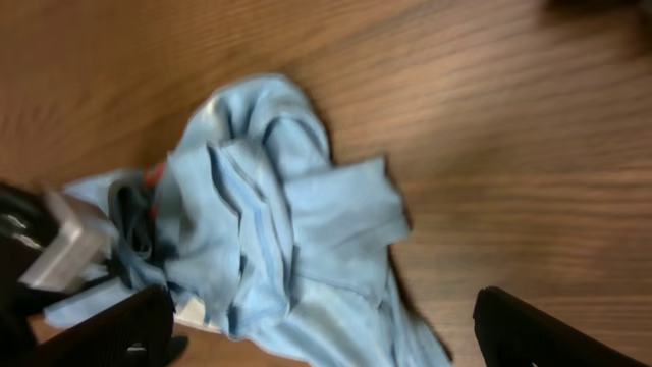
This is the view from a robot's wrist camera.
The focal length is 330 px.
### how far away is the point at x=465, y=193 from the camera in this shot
22.1 cm.

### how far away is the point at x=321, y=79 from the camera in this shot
24.2 cm.

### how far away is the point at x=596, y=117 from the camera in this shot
18.9 cm.

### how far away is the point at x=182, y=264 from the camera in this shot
28.4 cm.

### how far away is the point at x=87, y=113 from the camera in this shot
33.4 cm.

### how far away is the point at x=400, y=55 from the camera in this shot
22.0 cm.

